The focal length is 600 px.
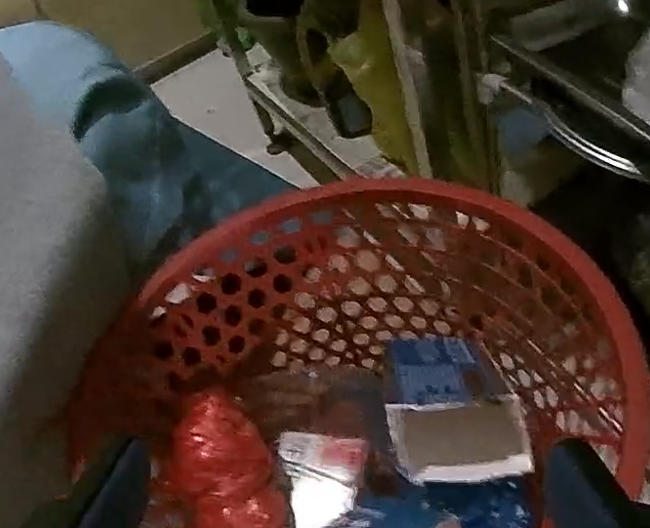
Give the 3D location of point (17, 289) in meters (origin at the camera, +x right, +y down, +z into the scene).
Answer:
(-0.132, 0.010, 0.233)

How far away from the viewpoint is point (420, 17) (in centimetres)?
48.6

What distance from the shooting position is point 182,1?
5.076ft

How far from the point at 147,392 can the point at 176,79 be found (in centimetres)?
151.7

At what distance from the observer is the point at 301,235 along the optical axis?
310 millimetres

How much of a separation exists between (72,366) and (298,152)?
0.99m

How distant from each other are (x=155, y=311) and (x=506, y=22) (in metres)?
0.39

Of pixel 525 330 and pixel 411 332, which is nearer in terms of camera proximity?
pixel 525 330

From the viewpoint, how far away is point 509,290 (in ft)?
0.92

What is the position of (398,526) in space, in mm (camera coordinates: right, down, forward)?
(30, 107, 226)

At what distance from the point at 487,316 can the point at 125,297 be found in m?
0.18

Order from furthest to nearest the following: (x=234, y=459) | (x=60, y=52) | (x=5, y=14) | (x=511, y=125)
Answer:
1. (x=5, y=14)
2. (x=511, y=125)
3. (x=60, y=52)
4. (x=234, y=459)

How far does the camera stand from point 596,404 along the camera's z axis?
21.8 cm

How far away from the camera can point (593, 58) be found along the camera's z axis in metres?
0.48

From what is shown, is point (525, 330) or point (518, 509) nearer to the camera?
point (518, 509)

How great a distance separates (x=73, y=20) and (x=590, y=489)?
1678mm

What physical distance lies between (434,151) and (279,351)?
338 mm

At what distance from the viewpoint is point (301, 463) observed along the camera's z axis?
295 millimetres

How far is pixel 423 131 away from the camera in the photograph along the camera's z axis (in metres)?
0.58

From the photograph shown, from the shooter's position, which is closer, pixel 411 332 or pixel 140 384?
pixel 140 384

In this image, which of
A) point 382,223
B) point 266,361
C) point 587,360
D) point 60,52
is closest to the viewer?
point 587,360

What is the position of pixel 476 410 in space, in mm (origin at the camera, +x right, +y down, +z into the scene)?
(62, 60, 237)

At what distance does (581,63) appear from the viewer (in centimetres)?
47.4
